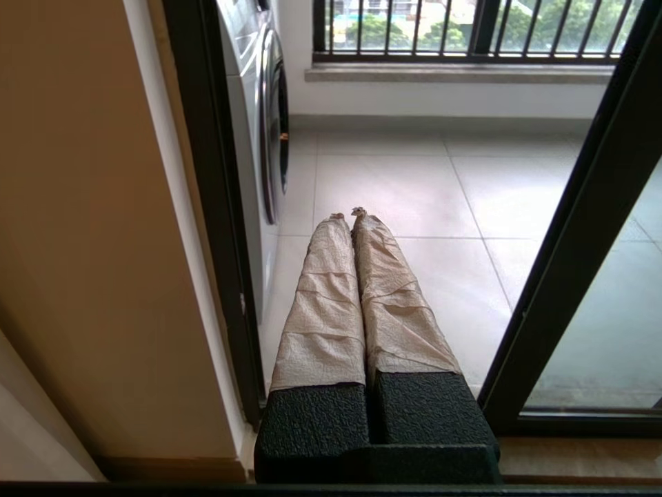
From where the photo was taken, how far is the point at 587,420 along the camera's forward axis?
1.028 m

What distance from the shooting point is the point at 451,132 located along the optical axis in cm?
214.0

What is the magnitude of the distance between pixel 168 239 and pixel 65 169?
140 millimetres

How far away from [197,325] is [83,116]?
33.2 cm

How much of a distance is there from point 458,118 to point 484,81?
0.198 meters

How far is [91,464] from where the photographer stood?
813 mm

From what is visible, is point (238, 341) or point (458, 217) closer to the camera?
point (238, 341)

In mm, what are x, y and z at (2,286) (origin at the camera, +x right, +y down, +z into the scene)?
(-485, 55, 630)

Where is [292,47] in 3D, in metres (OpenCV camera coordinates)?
(-0.184, -0.936, 2.088)

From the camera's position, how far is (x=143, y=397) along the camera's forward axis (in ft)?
2.579

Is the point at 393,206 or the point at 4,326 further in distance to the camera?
the point at 393,206

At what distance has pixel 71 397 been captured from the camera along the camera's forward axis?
80.1 centimetres

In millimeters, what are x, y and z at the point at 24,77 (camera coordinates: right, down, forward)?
(-304, -169, 427)

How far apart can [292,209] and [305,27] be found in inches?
36.39

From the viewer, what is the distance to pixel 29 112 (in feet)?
1.477

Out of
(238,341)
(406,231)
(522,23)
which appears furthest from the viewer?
(522,23)

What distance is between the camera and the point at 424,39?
2214 millimetres

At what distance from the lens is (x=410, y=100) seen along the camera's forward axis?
2197 mm

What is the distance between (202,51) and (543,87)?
6.950 ft

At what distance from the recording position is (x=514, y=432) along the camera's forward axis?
1022 mm

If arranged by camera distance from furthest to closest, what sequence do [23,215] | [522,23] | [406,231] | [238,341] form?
[522,23] → [406,231] → [238,341] → [23,215]

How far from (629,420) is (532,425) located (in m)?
0.227

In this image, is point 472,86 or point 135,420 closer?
point 135,420
